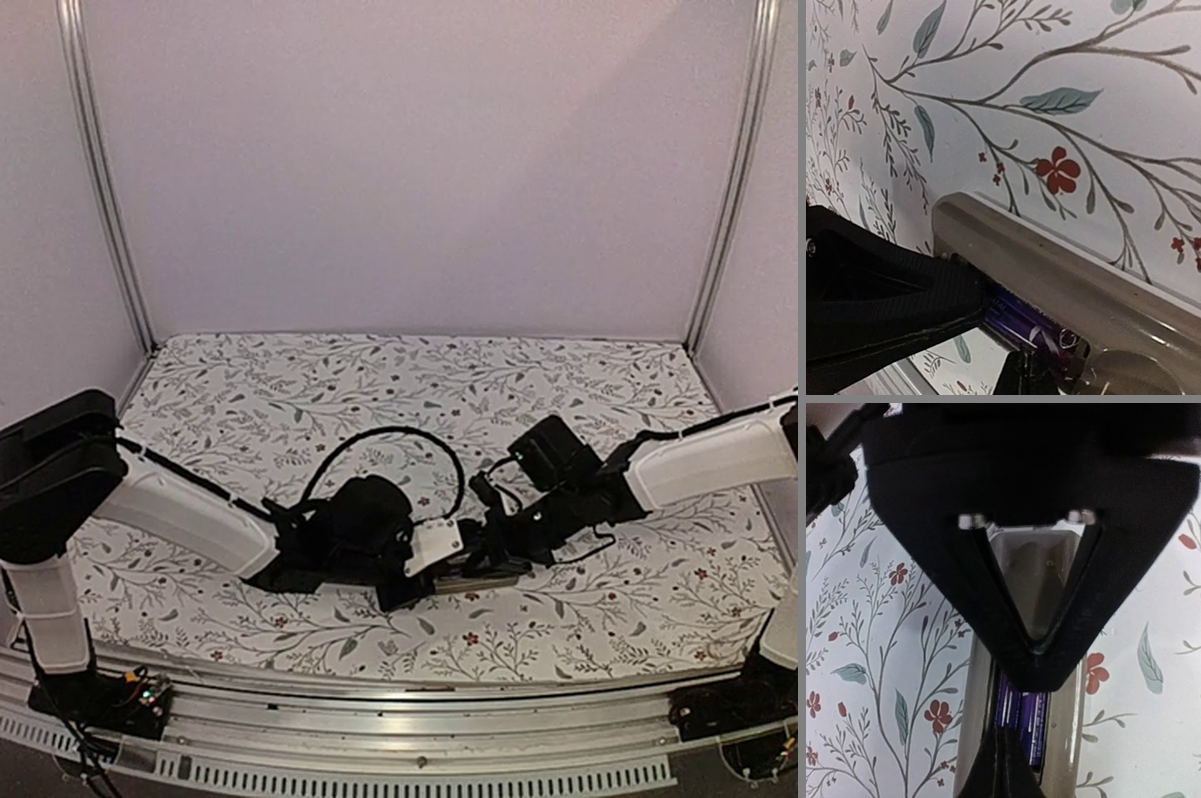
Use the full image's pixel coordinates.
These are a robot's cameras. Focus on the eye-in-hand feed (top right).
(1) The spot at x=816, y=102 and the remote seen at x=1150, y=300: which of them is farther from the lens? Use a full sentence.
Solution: Comparing the remote seen at x=1150, y=300 and the spot at x=816, y=102, the more distant object is the spot at x=816, y=102.
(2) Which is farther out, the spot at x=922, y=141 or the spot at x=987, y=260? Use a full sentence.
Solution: Of the spot at x=922, y=141 and the spot at x=987, y=260, the one with the larger depth is the spot at x=922, y=141.
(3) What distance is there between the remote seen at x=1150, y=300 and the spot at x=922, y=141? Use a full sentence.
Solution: Between the remote seen at x=1150, y=300 and the spot at x=922, y=141, the distance is 4.6 in.
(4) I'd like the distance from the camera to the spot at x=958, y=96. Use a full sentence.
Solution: The picture puts the spot at x=958, y=96 at a depth of 5.1 in.
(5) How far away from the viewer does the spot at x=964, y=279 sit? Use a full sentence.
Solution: Looking through the camera, the spot at x=964, y=279 is about 4.1 in away.
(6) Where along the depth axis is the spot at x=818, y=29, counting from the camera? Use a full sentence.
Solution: From the viewpoint of this photo, the spot at x=818, y=29 is 9.5 in away.
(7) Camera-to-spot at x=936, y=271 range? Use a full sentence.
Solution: From where the picture was taken, the spot at x=936, y=271 is about 4.3 in away.
